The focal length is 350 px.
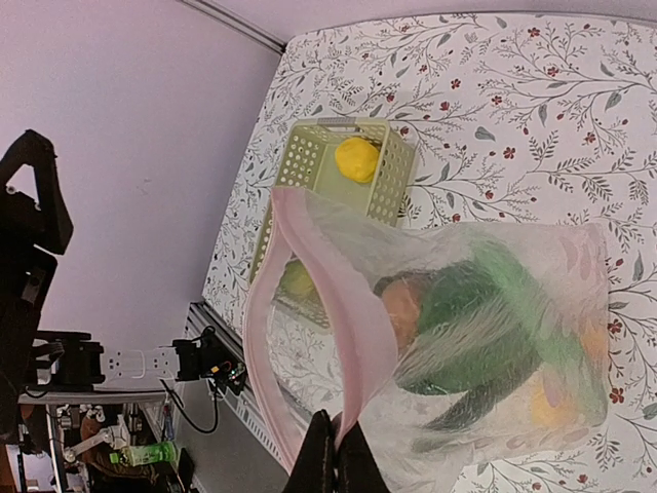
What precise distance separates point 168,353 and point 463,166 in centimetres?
61.3

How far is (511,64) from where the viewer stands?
395mm

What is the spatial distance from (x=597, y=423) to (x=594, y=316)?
0.394 ft

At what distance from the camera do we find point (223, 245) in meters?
0.817

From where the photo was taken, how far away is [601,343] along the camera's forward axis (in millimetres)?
273

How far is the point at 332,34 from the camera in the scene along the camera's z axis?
66.8 centimetres

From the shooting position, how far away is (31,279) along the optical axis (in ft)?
0.494

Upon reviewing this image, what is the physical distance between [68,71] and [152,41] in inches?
7.92

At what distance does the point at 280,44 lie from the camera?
823 millimetres

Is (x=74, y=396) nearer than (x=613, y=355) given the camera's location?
No

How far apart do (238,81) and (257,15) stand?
0.176m

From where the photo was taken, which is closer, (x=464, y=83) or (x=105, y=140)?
(x=464, y=83)

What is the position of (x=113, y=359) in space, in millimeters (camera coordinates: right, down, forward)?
(-353, 188, 473)

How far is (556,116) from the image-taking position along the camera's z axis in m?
0.349

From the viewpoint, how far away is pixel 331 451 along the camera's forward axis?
71mm

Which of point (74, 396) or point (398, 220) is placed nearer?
point (398, 220)

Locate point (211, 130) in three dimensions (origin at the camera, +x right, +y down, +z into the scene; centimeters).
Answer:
(-29.1, -27.9, 79.7)
